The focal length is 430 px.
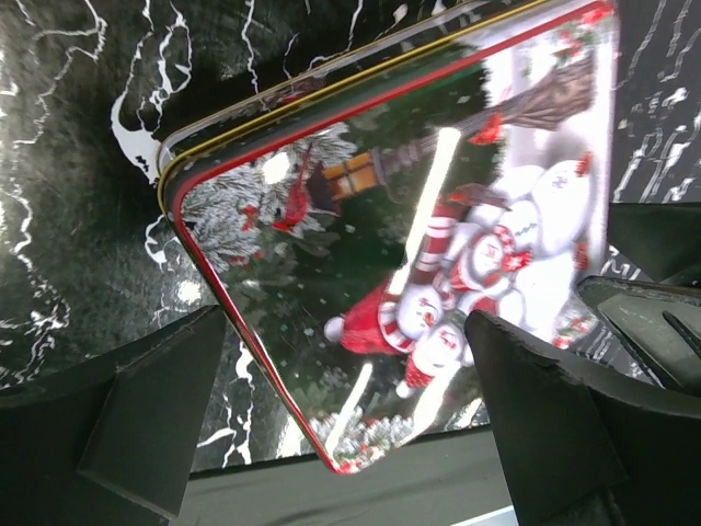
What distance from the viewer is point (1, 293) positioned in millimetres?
162

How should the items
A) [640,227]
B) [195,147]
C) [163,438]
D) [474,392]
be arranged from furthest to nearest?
[640,227] > [474,392] > [195,147] > [163,438]

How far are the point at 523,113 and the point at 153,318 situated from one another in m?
0.176

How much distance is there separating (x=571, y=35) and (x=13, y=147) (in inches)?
7.68

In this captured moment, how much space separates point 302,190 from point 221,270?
0.114ft

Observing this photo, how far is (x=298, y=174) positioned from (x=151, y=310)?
11.1 centimetres

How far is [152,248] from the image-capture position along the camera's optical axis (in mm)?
181

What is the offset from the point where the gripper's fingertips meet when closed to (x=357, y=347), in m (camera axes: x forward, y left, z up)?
(0.020, -0.004, -0.013)

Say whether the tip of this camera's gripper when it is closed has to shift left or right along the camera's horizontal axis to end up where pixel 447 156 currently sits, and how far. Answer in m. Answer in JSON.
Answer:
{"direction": "right", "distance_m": 0.035}

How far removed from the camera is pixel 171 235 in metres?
0.182

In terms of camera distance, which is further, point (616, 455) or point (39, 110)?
point (39, 110)

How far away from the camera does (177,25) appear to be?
15.2 centimetres

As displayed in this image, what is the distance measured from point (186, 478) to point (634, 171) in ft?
1.138

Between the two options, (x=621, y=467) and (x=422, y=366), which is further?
(x=422, y=366)

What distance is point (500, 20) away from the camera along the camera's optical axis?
141 mm

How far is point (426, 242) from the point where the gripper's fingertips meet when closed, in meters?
0.042

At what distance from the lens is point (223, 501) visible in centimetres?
26.2

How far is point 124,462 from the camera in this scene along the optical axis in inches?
3.36

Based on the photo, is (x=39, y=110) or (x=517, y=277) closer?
(x=39, y=110)

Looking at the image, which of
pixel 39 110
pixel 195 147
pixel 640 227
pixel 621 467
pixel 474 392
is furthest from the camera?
pixel 640 227

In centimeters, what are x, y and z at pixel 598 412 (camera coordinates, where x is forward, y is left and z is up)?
(7.5, -4.4, -2.6)

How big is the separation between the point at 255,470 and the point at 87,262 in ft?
0.543

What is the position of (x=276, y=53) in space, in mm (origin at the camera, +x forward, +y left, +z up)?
(171, 30, 86)

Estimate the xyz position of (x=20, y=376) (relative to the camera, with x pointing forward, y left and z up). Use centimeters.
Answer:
(17.8, 14.0, -4.6)

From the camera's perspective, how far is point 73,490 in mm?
71

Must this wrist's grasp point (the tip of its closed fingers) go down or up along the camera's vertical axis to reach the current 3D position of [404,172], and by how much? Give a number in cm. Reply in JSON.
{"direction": "up", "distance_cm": 5.1}

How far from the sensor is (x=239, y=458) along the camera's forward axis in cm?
25.5
